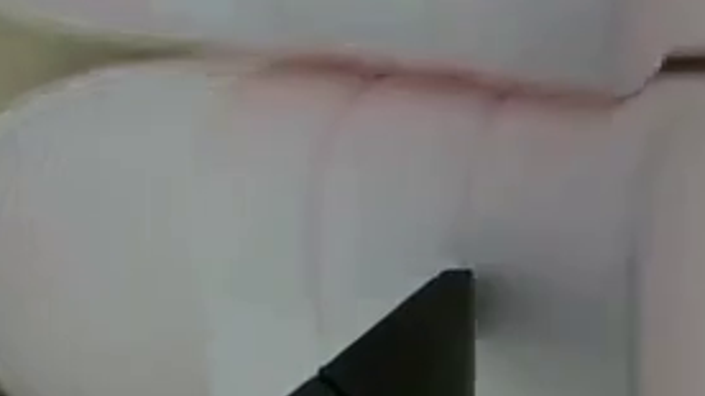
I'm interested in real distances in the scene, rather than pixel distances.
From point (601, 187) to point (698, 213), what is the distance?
0.017m

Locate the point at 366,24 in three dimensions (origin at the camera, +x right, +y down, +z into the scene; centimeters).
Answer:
(0.3, -3.0, 14.3)

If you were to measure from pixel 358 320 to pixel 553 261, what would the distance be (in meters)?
0.036

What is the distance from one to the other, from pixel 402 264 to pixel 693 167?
0.053m

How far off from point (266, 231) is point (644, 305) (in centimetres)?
6.8

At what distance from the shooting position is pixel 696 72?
0.429 feet

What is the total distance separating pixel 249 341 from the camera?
159mm

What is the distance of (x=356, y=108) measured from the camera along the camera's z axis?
14.5 cm

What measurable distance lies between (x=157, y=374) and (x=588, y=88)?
0.096 metres

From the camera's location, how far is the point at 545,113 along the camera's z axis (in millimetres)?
138

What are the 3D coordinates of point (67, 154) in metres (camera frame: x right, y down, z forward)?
(-0.050, -0.008, 0.163)

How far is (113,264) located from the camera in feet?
0.540

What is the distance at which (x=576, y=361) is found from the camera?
0.146 metres

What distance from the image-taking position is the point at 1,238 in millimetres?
170

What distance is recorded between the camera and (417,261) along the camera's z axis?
0.147 m

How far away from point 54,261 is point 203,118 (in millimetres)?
41

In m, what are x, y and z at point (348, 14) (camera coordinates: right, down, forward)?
(0.000, -0.031, 0.142)

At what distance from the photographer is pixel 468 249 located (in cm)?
14.5
